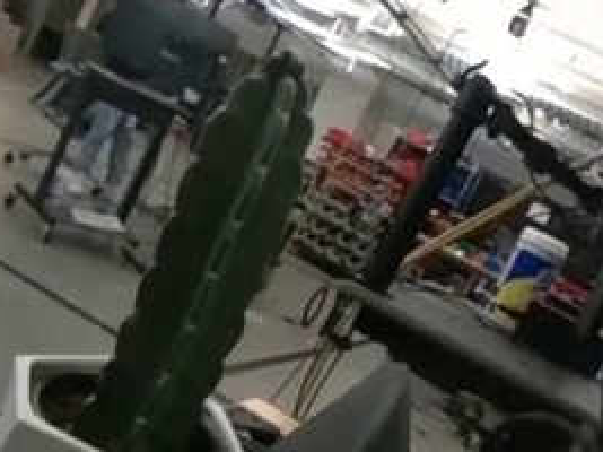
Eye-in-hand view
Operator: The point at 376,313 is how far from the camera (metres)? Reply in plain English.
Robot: The point at 376,313 sits about 1.11 m away.
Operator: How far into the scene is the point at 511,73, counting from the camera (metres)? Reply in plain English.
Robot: Roughly 4.34 m from the viewpoint.
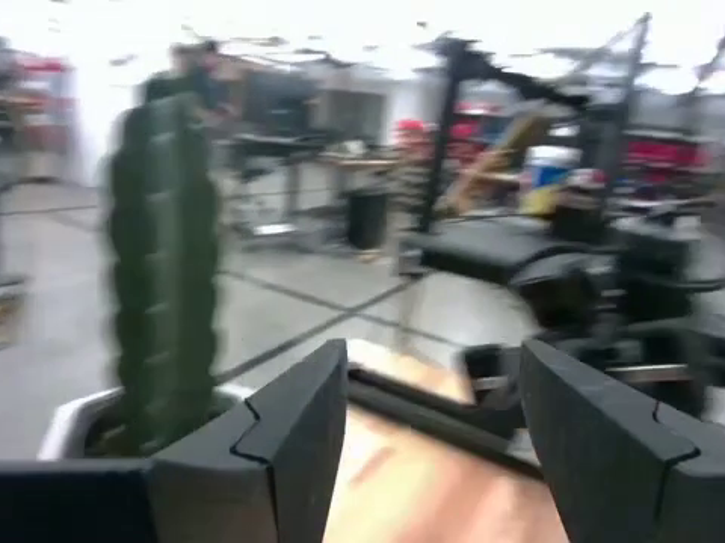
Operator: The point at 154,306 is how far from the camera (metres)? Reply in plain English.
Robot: The point at 154,306 sits about 0.29 m away.
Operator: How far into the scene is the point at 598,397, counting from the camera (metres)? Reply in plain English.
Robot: Roughly 0.07 m from the viewpoint.
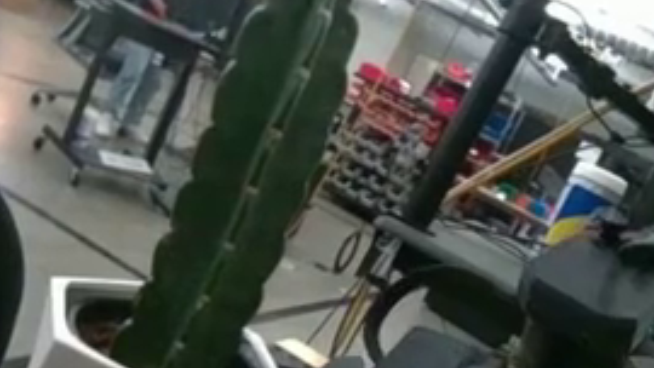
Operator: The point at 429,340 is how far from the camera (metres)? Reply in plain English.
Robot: The point at 429,340 sits about 0.33 m away.
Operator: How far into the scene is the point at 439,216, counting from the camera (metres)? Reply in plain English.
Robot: Roughly 1.19 m from the viewpoint.
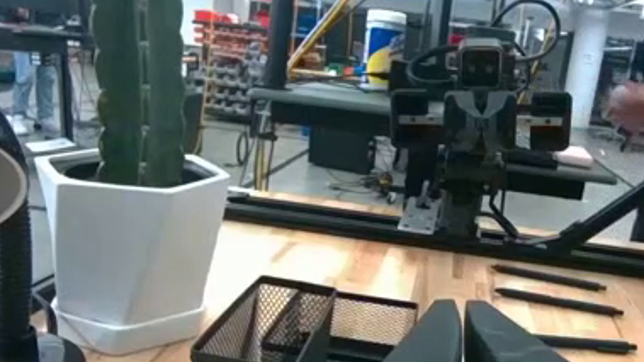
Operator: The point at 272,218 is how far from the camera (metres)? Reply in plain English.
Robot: The point at 272,218 sits about 0.73 m away.
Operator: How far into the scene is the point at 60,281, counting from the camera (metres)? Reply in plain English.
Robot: Roughly 0.45 m from the viewpoint.
